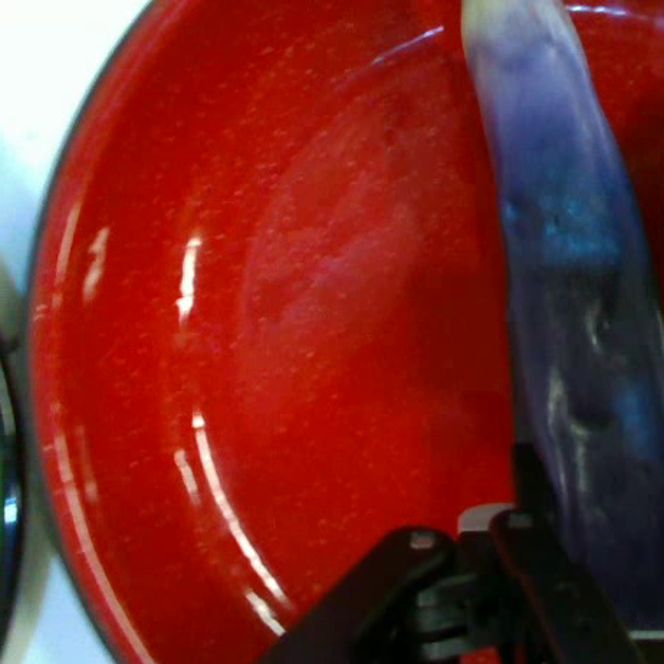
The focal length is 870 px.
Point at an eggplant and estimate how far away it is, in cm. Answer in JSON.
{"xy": [598, 406], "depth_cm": 16.8}
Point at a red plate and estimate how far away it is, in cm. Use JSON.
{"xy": [269, 337], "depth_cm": 22.2}
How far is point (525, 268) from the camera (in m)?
0.178
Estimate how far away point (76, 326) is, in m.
0.199
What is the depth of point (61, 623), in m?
0.219
